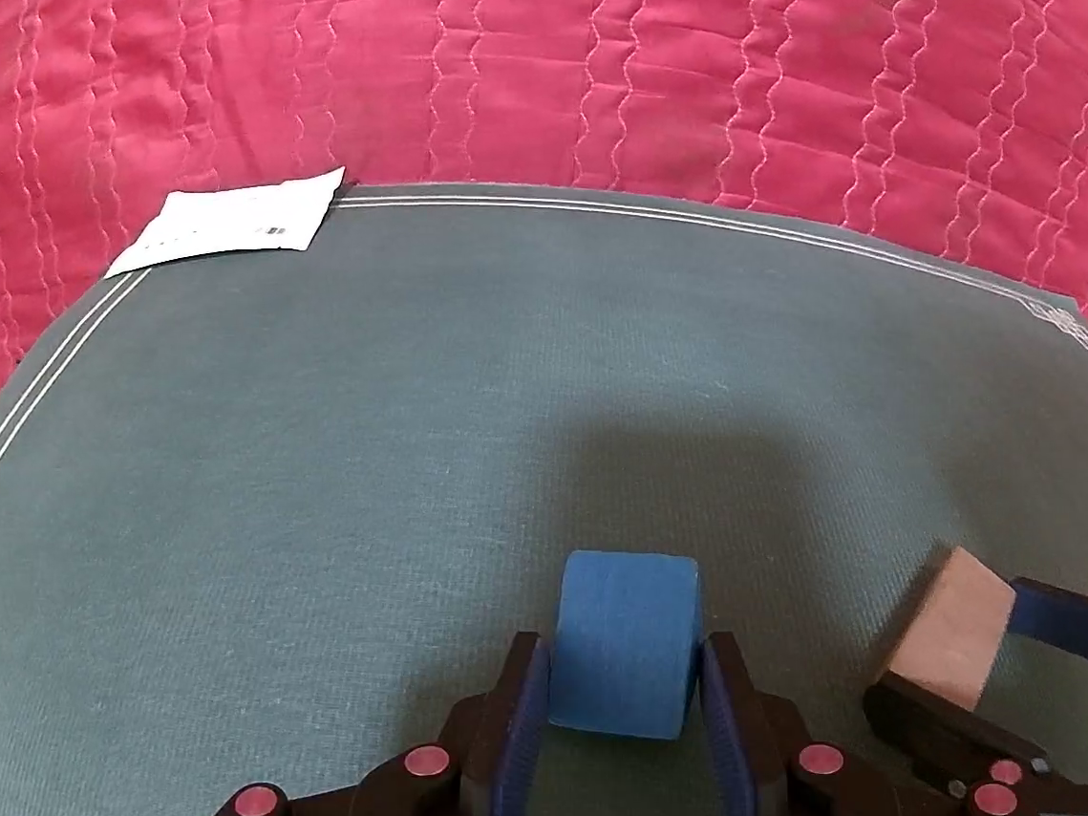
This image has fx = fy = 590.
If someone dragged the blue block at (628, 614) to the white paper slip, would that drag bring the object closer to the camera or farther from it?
farther
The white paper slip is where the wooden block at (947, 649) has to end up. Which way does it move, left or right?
left
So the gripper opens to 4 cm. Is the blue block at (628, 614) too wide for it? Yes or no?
no
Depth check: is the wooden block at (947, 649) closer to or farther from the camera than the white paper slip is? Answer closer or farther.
closer
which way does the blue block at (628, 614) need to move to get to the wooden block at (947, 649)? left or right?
right
